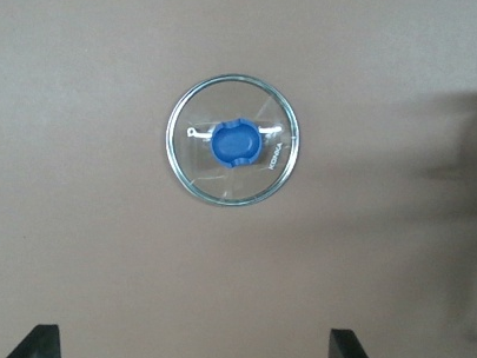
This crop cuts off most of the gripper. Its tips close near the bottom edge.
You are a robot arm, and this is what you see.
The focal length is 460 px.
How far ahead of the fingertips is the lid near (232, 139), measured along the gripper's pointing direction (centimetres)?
38.9 centimetres

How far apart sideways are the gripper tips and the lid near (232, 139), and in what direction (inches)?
right by 0.8 inches

